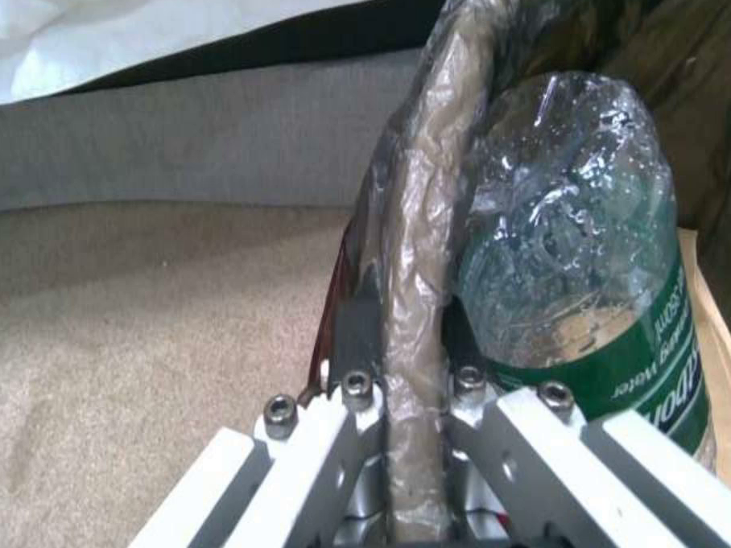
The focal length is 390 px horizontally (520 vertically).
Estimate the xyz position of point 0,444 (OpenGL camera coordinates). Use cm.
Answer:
(-38.1, -13.3, -39.5)

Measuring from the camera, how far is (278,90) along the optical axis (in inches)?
17.08

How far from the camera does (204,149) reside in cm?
48.3

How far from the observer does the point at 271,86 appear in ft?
1.409

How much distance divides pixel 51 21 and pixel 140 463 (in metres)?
0.312

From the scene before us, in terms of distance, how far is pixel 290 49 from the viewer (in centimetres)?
39.7

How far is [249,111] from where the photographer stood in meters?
0.450

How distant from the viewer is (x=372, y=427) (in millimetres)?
97

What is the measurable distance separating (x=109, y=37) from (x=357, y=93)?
237 mm

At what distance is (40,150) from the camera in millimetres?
474

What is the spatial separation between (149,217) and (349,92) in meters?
0.309

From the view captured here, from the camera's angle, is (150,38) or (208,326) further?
(208,326)

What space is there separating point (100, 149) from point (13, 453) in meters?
0.273

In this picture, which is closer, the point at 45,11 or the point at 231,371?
the point at 45,11

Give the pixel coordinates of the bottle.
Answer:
(583, 306)

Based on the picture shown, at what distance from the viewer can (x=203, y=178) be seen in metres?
0.513

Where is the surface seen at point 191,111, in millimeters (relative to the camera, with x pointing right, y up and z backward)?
(-202, 141, -449)

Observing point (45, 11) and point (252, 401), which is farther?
point (252, 401)
